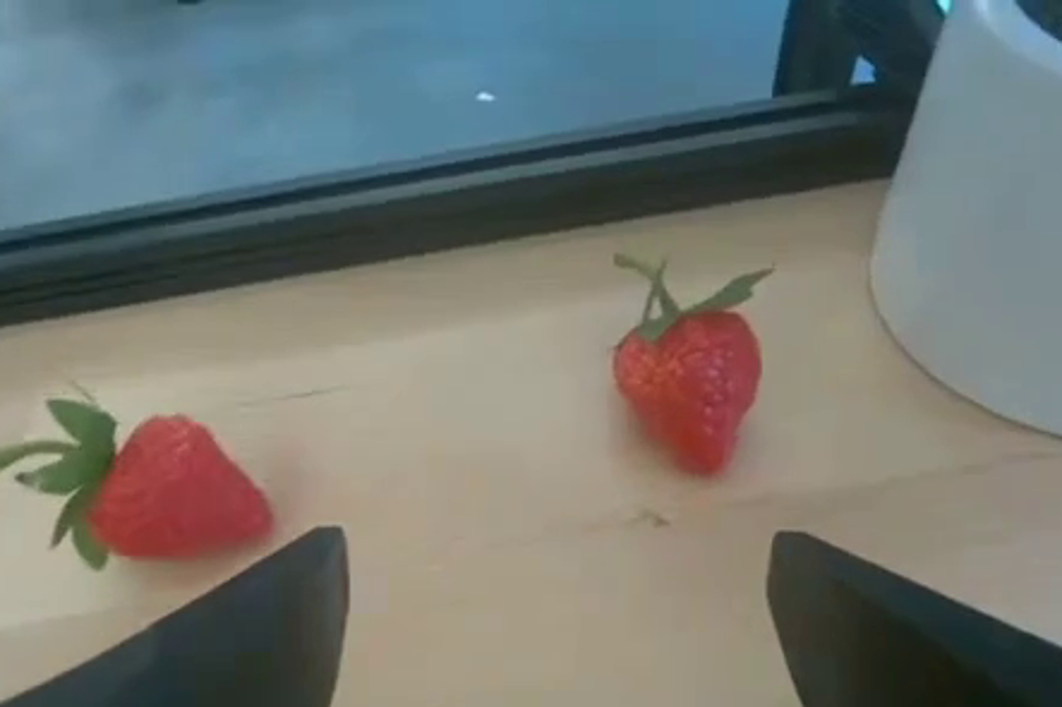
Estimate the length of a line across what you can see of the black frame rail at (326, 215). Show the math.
Real span: about 2.6 cm
Edges: (320, 178), (335, 266)
Span in pixels = sqrt((335 - 320)^2 + (266 - 178)^2) = 89 px
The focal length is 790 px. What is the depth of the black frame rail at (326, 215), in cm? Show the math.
Distance = focal length * real span / span in pixels = 790 * 2.6 / 89 = 23.1 cm
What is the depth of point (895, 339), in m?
0.189
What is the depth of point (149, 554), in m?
0.172
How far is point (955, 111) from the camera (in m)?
0.150
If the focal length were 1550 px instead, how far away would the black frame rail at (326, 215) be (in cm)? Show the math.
Distance = focal length * real span / span in pixels = 1550 * 2.6 / 89 = 45.3 cm
